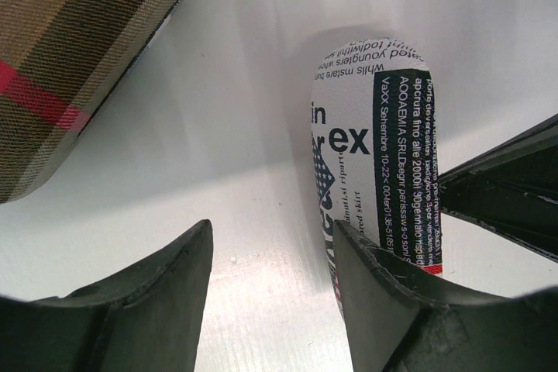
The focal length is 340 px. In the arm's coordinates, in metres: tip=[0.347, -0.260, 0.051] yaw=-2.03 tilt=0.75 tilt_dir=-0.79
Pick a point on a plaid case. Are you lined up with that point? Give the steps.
Plaid case: at (40, 53)
Going straight down, the gripper lands at: (252, 207)
Gap right in the image ≈ -0.082 m
Gap up in the image ≈ 0.070 m
Image right, in the arm's axes = (cos(yaw), sin(yaw)) = (cos(-2.03), sin(-2.03)) = (-0.443, -0.896)
Image up, in the arm's axes = (-sin(yaw), cos(yaw)) = (0.896, -0.443)
Move = gap right × image right + gap up × image up = -0.082 × (-0.443, -0.896) + 0.070 × (0.896, -0.443) = (0.099, 0.042) m
Goal = tip + move = (0.347, -0.260) + (0.099, 0.042) = (0.446, -0.218) m
Distance to move = √(0.099² + 0.042²) = 0.108 m
Lined up (within 0.02 m)? 0.108 ≥ 0.02, so no
